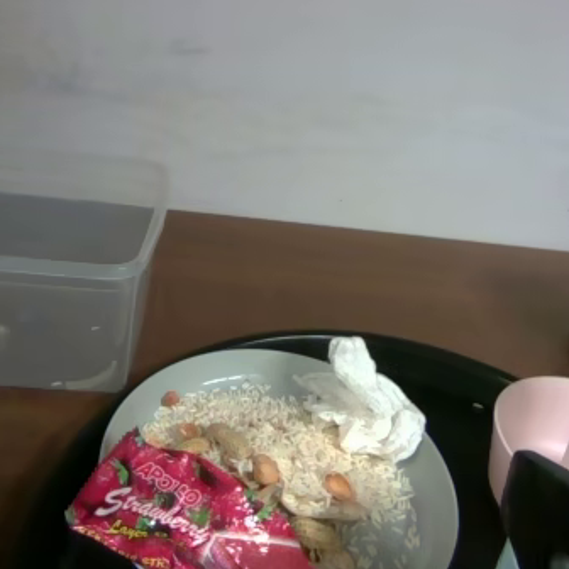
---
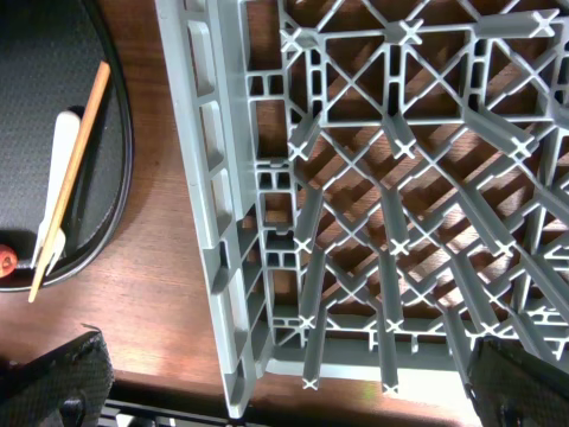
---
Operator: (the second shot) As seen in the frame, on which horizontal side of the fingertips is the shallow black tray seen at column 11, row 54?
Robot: Left.
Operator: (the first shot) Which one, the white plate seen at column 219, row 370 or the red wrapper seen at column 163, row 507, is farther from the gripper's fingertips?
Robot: The white plate.
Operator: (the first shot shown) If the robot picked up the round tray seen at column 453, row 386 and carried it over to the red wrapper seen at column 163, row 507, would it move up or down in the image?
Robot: Down.
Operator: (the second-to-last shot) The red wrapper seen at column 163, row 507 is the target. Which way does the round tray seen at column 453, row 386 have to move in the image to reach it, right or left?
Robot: Left.
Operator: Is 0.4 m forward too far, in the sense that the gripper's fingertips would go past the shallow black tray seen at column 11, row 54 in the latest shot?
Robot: Yep.
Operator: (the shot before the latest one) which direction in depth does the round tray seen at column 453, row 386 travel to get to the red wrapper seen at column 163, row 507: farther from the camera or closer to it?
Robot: Closer.
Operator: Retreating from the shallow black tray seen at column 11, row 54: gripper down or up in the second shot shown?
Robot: Down.
